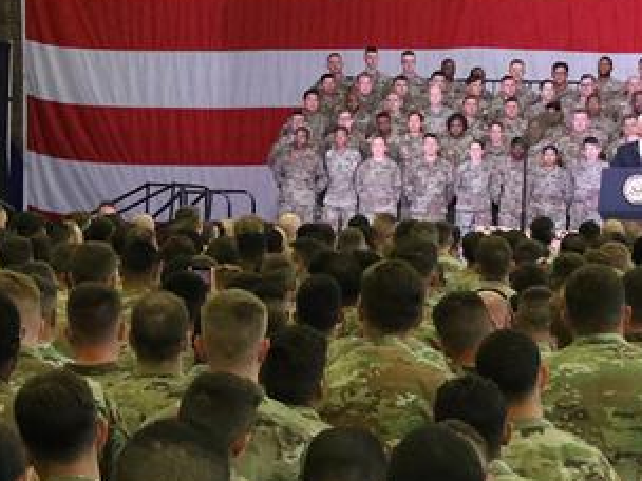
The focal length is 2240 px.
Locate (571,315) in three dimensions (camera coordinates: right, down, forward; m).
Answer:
(0.67, 0.20, 6.11)

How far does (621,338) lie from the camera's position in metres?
6.17

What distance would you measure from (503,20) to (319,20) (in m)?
1.83

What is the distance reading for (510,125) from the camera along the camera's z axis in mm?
20100

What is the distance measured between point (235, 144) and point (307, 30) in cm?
136

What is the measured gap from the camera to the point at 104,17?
2268 centimetres

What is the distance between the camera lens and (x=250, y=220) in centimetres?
1120

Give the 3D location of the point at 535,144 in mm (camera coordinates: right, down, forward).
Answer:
(1908, -857, 20223)

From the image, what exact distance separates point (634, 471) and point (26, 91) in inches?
696

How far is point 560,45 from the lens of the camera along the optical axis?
21.7 m

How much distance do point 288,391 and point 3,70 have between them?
17464 mm

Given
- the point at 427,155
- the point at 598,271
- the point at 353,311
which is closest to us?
the point at 598,271

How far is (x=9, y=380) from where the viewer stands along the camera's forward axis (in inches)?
223

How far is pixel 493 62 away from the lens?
2200 cm

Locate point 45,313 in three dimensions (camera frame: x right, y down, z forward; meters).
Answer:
(-0.85, 0.23, 6.92)

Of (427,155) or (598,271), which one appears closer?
(598,271)

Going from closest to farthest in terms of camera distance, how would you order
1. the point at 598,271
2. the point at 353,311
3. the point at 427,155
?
the point at 598,271 → the point at 353,311 → the point at 427,155

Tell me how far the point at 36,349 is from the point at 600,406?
1.56 m

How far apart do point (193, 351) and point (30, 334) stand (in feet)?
2.43

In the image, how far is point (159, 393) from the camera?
5572mm

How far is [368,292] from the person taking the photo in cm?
598
